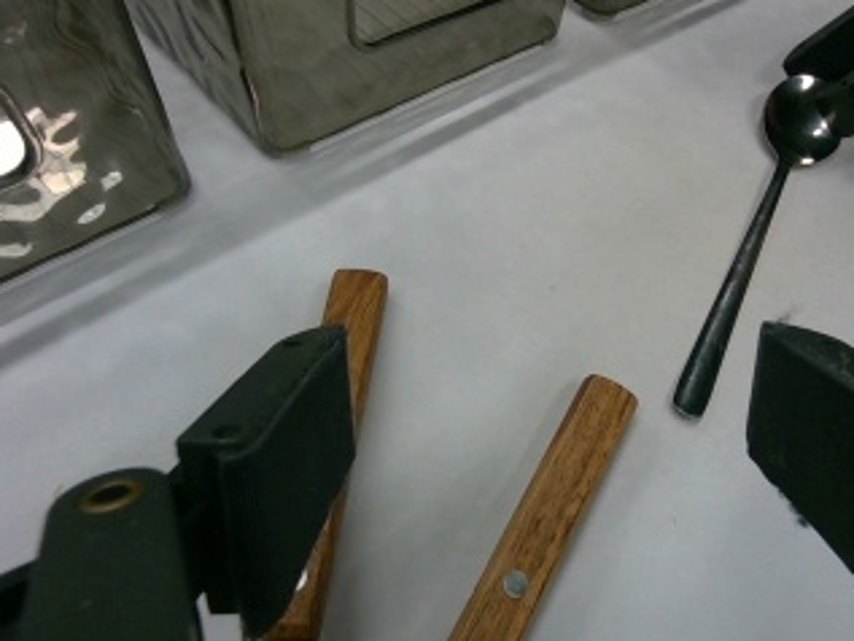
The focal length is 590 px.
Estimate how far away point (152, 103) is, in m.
0.159
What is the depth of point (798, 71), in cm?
26.4
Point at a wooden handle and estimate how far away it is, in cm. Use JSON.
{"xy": [575, 461], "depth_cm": 14.9}
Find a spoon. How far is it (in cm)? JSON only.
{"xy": [801, 138], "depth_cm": 24.0}
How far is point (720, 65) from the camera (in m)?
0.281
